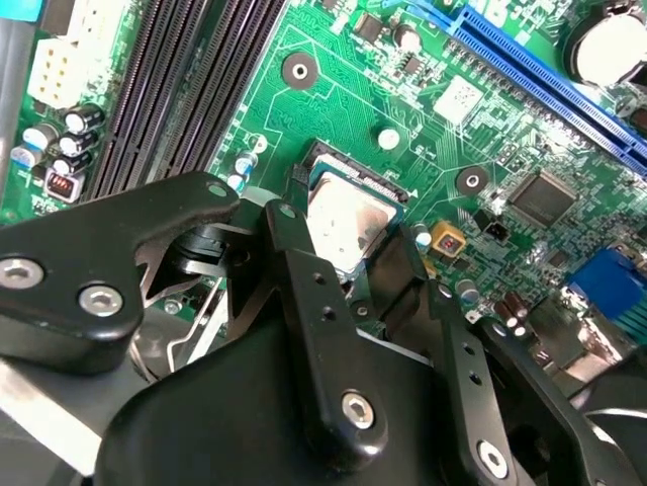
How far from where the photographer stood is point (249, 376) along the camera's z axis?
0.067 metres

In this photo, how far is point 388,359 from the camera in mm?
87

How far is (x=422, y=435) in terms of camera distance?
7.3 centimetres

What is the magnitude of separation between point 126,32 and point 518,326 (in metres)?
0.188

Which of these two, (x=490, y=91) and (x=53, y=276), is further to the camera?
(x=490, y=91)

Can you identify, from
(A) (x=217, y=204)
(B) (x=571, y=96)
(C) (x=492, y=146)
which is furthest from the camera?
(C) (x=492, y=146)

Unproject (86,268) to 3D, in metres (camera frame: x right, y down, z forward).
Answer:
(-0.039, 0.005, 0.066)

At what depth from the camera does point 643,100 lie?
13.5 cm

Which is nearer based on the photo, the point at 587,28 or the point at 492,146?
the point at 587,28

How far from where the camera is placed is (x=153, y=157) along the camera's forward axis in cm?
14.6

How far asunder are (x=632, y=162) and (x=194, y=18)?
0.497 feet

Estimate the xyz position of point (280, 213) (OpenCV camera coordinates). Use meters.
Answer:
(-0.012, -0.008, 0.111)

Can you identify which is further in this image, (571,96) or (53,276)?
(571,96)

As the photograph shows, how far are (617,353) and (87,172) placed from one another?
0.218 metres

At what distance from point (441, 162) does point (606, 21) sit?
62mm

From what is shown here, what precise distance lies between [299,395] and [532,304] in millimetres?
151

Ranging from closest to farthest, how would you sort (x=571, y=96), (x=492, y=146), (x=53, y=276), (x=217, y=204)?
(x=53, y=276) < (x=217, y=204) < (x=571, y=96) < (x=492, y=146)

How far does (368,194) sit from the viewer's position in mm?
145

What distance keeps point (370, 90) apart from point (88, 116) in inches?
3.77

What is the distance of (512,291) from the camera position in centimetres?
17.8

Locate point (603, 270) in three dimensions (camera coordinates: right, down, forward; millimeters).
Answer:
(115, 12, 162)

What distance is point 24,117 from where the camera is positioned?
14.3 cm

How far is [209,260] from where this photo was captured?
0.350 feet
